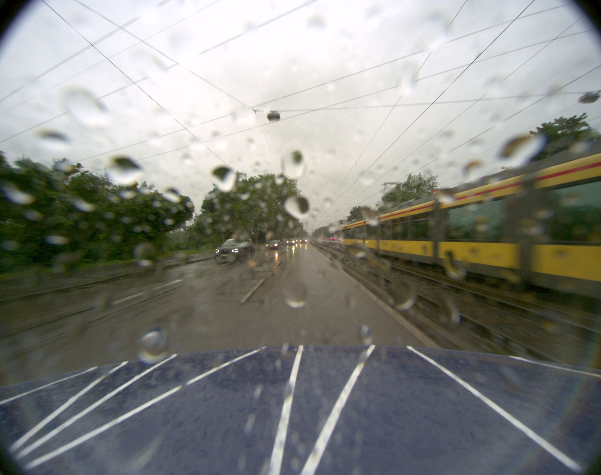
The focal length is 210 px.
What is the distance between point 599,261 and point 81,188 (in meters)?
22.1

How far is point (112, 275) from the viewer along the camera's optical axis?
9.85 m

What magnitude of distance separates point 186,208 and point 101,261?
259 inches

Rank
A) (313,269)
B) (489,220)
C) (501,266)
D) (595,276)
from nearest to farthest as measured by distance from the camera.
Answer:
(595,276) → (501,266) → (489,220) → (313,269)

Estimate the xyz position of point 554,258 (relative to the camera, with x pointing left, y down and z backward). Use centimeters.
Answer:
(-538, 40, -449)

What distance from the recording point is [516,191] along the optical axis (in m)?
5.33

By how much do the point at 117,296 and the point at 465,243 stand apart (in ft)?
37.1

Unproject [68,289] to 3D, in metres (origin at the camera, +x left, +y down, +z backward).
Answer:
(8.20, 1.73, -7.42)

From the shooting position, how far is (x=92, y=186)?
46.1 feet

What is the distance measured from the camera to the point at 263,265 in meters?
13.0

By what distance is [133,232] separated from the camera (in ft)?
49.0

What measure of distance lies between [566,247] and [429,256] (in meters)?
4.61

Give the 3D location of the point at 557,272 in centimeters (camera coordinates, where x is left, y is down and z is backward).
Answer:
(-537, 68, -443)

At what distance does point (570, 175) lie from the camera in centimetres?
426

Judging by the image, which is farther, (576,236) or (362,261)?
(362,261)

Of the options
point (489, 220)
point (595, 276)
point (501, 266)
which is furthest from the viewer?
point (489, 220)

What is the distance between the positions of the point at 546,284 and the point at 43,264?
83.7 feet

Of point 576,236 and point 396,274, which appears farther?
point 396,274

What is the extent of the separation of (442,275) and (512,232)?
3.82 meters

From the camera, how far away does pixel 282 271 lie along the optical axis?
420 inches

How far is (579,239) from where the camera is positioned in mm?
4132

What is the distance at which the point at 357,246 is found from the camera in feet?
67.8

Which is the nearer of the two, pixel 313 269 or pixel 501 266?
pixel 501 266
